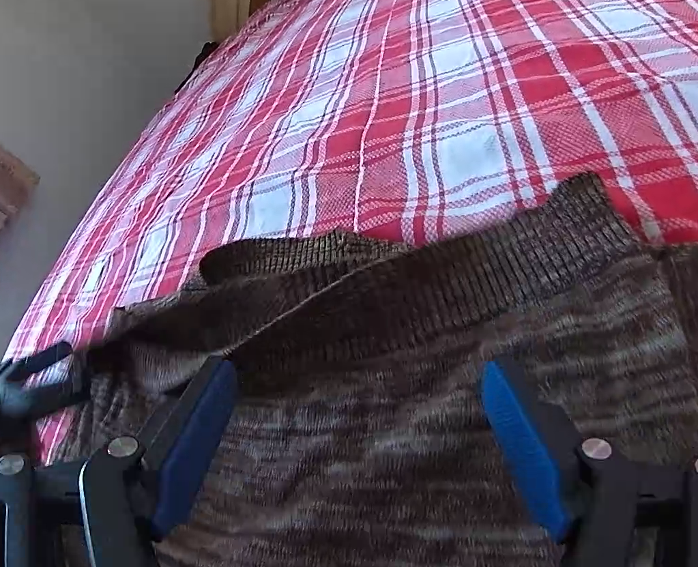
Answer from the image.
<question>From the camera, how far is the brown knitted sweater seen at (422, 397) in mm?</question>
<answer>Somewhere near 161 mm.</answer>
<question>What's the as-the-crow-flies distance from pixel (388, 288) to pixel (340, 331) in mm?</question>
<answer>My estimate is 30 mm.</answer>
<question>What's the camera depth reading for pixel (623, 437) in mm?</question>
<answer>Maybe 106 mm.</answer>
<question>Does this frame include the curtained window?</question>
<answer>No</answer>
